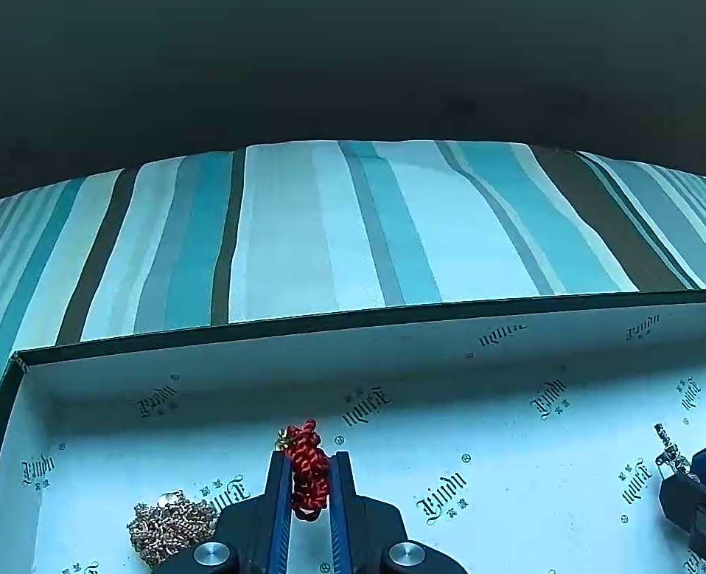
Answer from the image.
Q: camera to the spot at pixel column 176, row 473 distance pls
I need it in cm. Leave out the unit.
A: 14
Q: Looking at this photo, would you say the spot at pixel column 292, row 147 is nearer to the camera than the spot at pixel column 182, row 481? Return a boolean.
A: false
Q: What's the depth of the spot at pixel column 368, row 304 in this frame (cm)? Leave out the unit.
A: 19
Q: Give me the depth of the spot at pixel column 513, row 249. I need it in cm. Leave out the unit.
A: 22
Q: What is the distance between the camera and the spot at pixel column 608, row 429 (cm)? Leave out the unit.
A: 15
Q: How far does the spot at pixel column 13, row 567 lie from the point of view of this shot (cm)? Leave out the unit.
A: 10
